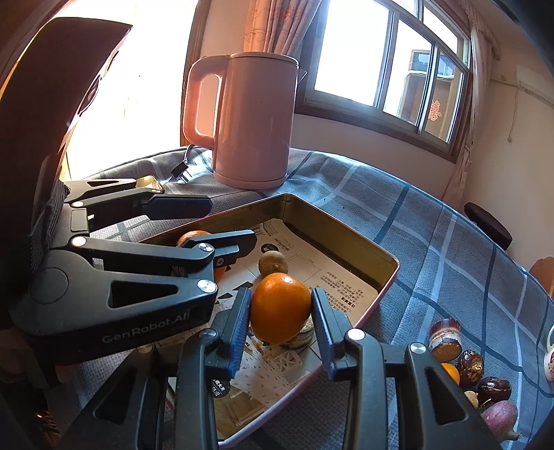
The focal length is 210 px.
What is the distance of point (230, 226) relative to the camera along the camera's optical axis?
209 mm

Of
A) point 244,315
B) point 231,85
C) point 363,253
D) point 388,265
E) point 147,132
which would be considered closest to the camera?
point 244,315

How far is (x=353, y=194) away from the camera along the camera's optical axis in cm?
33.2

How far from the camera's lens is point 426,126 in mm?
1324

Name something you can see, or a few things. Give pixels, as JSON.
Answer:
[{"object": "purple fruit", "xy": [498, 417]}]

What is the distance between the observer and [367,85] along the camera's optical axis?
1.015 metres

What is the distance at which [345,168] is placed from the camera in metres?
0.364

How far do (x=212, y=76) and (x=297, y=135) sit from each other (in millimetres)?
824

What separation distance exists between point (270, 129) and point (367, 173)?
189 millimetres

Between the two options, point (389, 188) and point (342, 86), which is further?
point (342, 86)

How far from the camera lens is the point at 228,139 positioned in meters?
0.308

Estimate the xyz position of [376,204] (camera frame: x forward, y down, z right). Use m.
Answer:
(0.316, -0.055, 0.158)

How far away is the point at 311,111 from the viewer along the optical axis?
0.967 meters

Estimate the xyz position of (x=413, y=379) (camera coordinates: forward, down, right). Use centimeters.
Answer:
(4.8, 4.7, 4.5)

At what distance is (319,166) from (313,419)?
389 millimetres

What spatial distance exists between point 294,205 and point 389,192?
7.60 inches

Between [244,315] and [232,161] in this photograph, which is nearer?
[244,315]

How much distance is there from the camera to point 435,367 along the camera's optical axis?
0.163 feet
